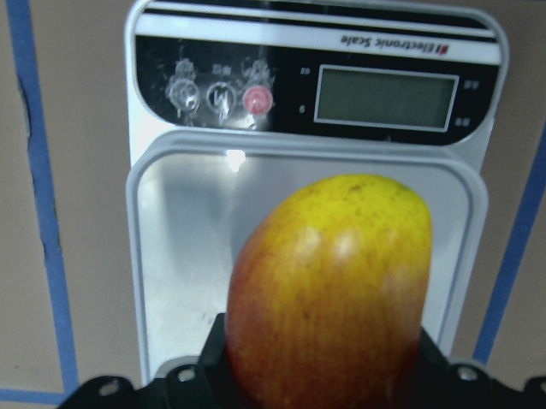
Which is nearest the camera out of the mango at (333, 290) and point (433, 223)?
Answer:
The mango at (333, 290)
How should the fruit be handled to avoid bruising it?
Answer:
Gently, with light, even pressure.
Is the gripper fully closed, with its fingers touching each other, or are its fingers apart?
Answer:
The fingers of the gripper are apart.
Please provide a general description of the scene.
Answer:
A red and yellow fruit is seen close to the camera, in front of an electronic scale with a grey display and several buttons. The scale rests on a brown surface marked with strips of blue tape. Dark parts of a gripper are visible along the lower edge of the view.
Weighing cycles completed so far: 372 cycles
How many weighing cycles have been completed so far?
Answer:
A total of 372 weighing cycles have been completed so far.
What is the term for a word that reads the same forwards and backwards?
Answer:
A palindrome.
